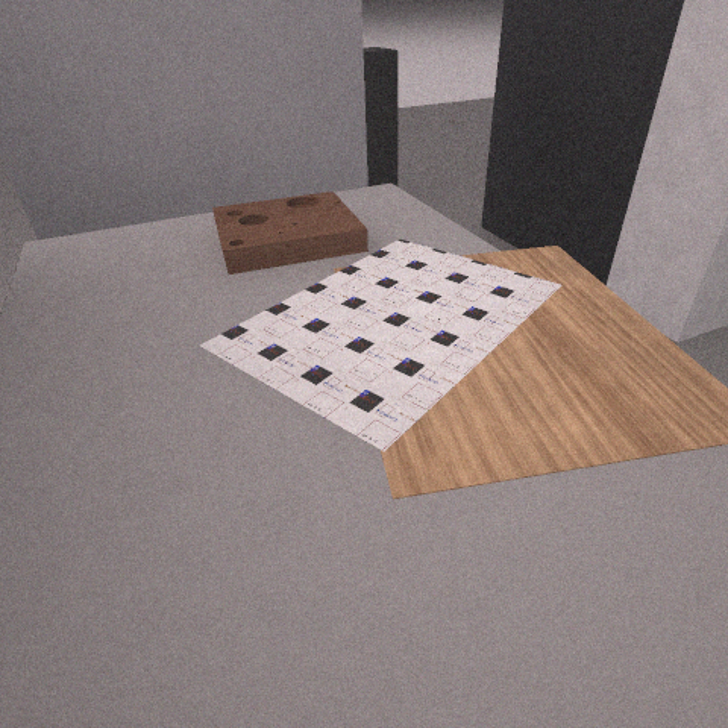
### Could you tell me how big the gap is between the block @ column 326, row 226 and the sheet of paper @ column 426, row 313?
1 cm

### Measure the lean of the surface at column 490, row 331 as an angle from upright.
90 degrees

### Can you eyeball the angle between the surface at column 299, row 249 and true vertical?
0 degrees

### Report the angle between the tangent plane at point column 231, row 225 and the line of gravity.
88 degrees

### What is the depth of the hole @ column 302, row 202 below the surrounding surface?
1 cm

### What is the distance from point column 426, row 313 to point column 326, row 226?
19 cm

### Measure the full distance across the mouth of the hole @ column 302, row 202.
4 cm

